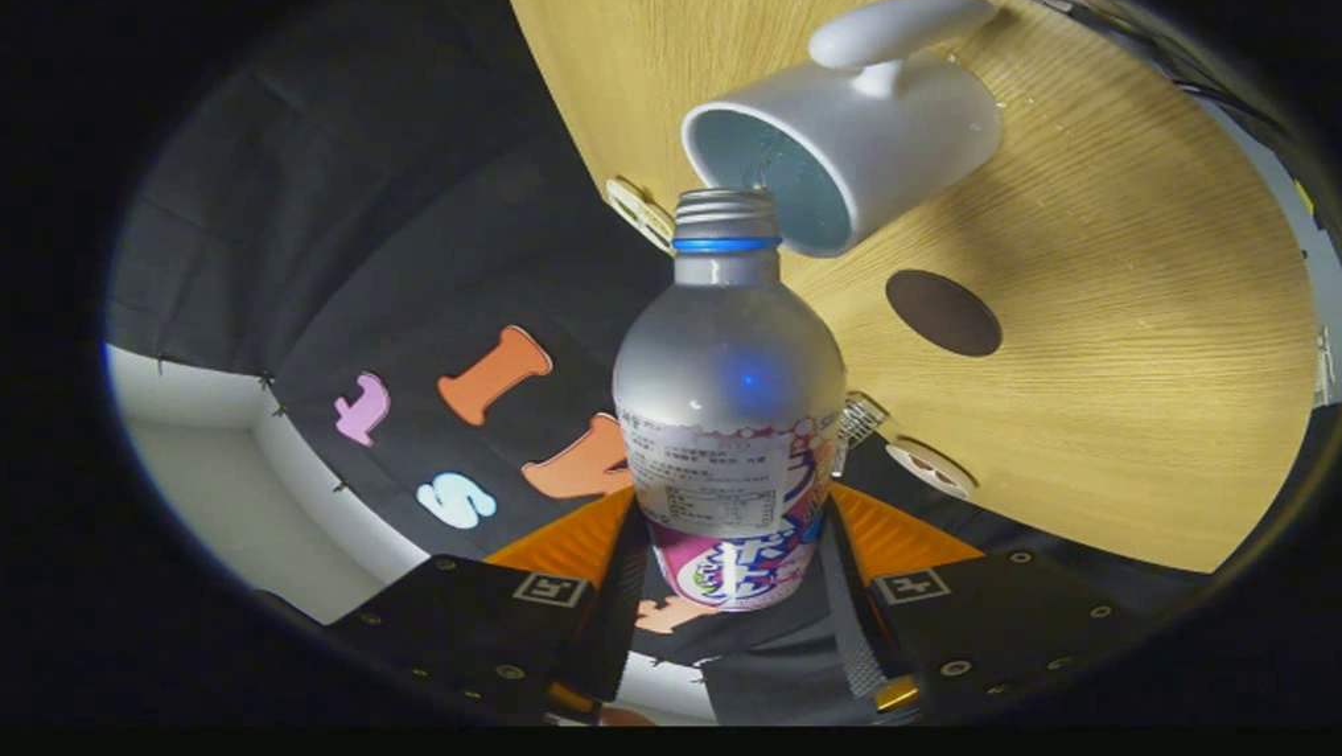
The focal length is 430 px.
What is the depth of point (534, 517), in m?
0.711
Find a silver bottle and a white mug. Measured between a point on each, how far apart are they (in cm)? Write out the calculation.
Silver bottle: pixel (728, 366), depth ≈ 9.1 cm
White mug: pixel (869, 126), depth ≈ 8.6 cm
Offset in the image plane ≈ 7.3 cm
Depth offset = 9.1 − 8.6 = 0.5 cm
Straight-line distance = √(offset in the image plane² + depth offset²) = √(7.3² + 0.5²) = 7.3 cm
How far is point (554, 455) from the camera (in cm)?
70.5
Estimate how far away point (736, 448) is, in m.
0.092
